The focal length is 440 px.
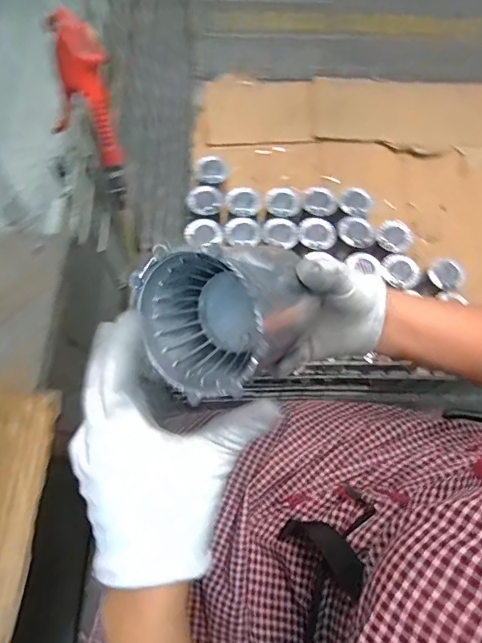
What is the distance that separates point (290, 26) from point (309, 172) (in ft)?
1.58

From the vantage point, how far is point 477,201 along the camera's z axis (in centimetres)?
125.0

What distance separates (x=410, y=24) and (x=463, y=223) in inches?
29.71

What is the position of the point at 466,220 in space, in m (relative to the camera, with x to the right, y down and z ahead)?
(0.631, -0.282, 1.233)

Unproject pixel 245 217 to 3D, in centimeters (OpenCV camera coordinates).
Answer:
(1.1, -26.1, 110.3)

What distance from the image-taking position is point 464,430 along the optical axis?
467 mm

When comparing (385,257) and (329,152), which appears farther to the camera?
(329,152)

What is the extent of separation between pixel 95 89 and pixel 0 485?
0.36m

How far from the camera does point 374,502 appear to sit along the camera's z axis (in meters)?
0.40

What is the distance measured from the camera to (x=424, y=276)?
106.4 cm

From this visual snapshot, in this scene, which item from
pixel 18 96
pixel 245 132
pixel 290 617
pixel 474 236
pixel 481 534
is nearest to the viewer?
pixel 481 534

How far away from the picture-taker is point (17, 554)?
1.205ft

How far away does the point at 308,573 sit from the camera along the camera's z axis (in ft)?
1.39

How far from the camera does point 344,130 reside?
162.2cm

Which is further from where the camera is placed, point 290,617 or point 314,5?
point 314,5

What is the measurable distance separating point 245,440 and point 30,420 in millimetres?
238

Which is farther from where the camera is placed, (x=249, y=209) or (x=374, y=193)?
(x=374, y=193)

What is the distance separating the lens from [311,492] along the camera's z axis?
1.512 feet

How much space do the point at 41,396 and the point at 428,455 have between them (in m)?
0.38

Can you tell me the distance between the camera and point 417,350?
0.38 meters

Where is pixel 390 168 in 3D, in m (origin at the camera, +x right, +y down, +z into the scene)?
(0.426, -0.434, 1.251)

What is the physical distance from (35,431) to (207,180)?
87.1 centimetres

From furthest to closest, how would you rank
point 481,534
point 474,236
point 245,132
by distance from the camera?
point 245,132, point 474,236, point 481,534
